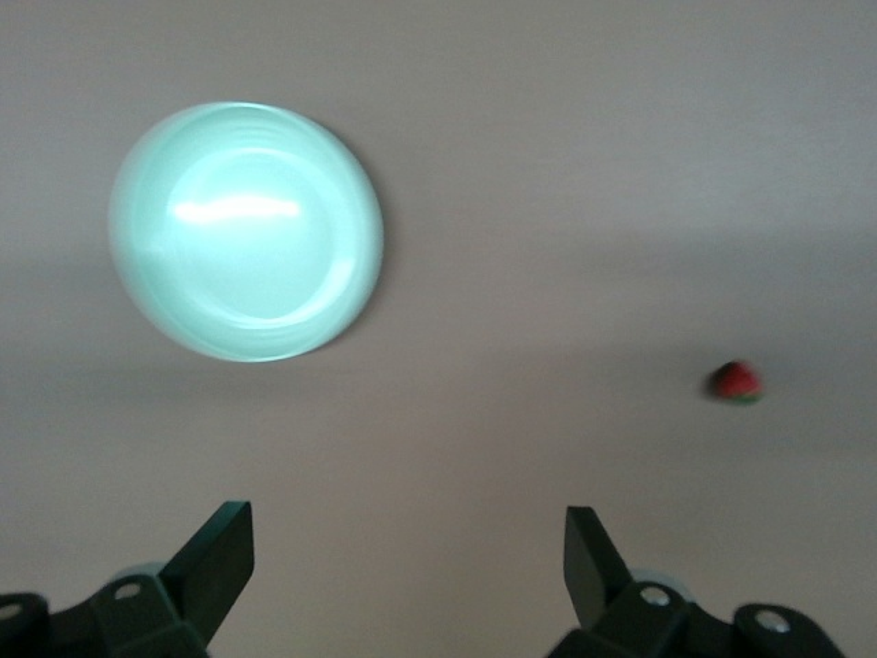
(1) Operator check: the plate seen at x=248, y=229 left or right of TCP? Answer in JSON.
Solution: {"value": "left"}
(2) Does pointing the jaws straight at the plate require an upward or a downward shift in the gripper camera image? Answer in JSON.
Solution: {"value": "up"}
(3) find the forward offset of the plate from the fingertips along the approach axis
(Unit: centimetres) Round it. Answer in JSON.
Solution: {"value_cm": 28}
